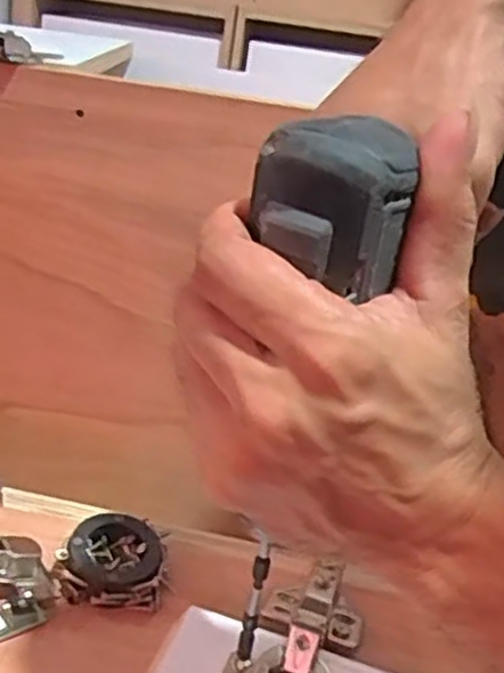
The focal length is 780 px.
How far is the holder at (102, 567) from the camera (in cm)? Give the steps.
Edge pixels: (52, 569), (166, 569)
Actual size ≈ 6.3 cm
Apparent size = 166 − 52 = 114 px
Distance = focal length × actual size ÷ apparent size = 780 × 6.3 ÷ 114 = 43.1 cm
